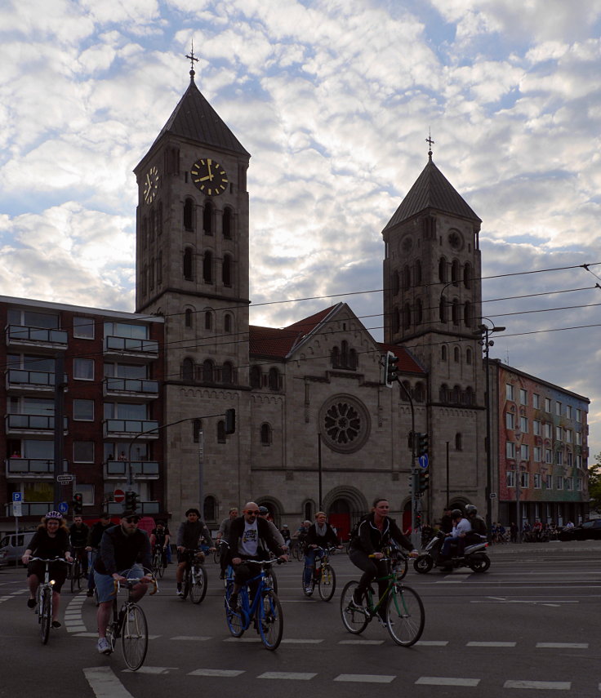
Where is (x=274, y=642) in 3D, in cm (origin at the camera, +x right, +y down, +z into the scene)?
(-30, 347, 1004)

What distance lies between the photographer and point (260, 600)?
1034cm

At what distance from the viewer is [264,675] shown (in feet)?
28.1

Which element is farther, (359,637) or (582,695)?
(359,637)

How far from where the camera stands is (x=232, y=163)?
56719 millimetres

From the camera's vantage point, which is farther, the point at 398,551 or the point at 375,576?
the point at 398,551

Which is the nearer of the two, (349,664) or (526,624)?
(349,664)

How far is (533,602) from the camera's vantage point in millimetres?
14422

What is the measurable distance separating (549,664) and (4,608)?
37.3 ft

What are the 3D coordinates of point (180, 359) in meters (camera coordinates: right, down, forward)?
(-7.14, 0.63, 50.81)

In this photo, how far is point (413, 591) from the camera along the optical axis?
395 inches

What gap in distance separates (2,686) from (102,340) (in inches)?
1605

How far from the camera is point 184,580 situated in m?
16.8

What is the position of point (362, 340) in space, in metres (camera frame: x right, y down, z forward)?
(4.43, -0.65, 61.19)

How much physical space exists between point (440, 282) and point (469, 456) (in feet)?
45.4

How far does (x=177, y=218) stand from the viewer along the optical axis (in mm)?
53375

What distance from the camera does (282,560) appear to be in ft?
35.7

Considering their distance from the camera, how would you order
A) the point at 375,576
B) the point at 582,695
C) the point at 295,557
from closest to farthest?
the point at 582,695 → the point at 375,576 → the point at 295,557

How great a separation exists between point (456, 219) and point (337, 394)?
19.9 m

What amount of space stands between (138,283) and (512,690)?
170 ft

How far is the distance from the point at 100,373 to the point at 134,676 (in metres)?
40.1

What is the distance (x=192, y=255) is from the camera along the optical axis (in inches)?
2115

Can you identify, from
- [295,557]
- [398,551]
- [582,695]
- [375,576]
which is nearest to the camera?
[582,695]
